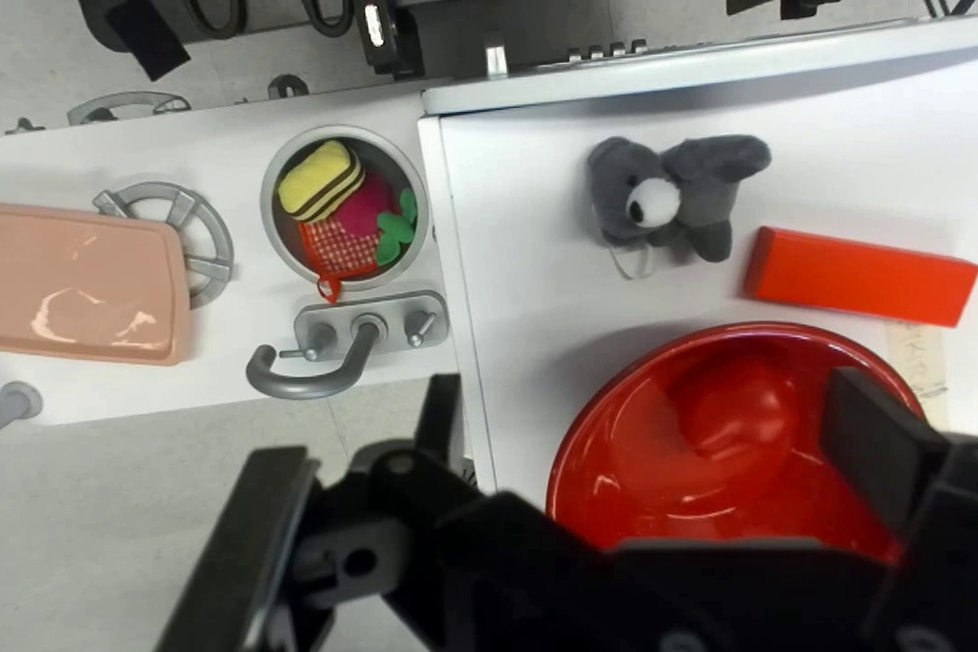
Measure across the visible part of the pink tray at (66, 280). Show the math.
Actual span ~ 14.8 cm
Opposite edges: (60, 357), (74, 211)
Span in the image = sqrt((74 - 60)**2 + (357 - 211)**2) = 147 px
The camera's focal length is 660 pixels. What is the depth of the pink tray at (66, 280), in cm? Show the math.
Distance = focal length * actual span / span in the image = 660 * 14.8 / 147 = 66.4 cm
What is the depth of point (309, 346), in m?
0.661
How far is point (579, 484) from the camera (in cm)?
29.2
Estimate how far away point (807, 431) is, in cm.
30.1
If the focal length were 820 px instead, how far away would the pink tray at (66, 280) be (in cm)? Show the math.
Distance = focal length * actual span / span in the image = 820 * 14.8 / 147 = 82.6 cm
